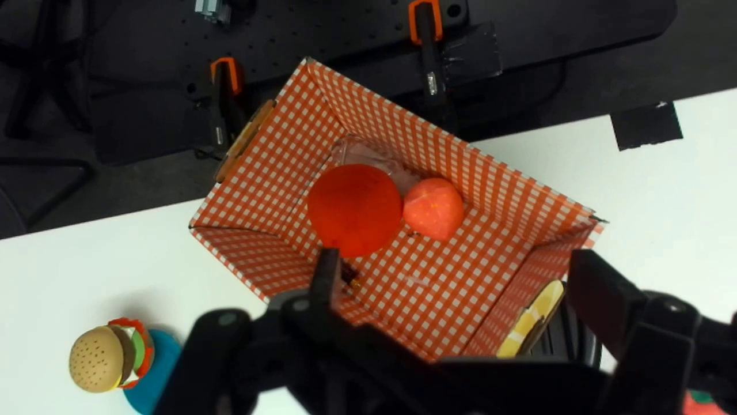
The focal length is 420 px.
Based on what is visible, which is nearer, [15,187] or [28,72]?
[28,72]

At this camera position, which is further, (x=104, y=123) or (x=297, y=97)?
(x=104, y=123)

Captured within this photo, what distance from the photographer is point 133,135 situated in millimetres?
483

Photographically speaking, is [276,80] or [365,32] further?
[276,80]

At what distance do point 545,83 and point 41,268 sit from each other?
44.77 inches

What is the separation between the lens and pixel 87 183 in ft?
5.276

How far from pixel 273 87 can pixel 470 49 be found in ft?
0.655

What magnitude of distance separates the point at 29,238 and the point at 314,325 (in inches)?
25.66

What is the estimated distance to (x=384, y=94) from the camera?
0.405 meters

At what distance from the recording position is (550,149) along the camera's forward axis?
0.393m

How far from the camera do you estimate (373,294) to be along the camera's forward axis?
39.6 cm

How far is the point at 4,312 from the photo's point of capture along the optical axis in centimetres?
57.8

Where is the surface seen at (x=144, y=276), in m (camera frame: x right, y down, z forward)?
(-0.276, 0.083, 0.516)

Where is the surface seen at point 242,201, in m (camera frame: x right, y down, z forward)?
(-0.116, -0.006, 0.384)

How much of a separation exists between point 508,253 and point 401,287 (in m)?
0.100

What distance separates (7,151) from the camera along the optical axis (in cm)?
173.3

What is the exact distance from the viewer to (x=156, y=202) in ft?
4.963

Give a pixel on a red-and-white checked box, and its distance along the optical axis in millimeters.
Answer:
(489, 179), 310 millimeters
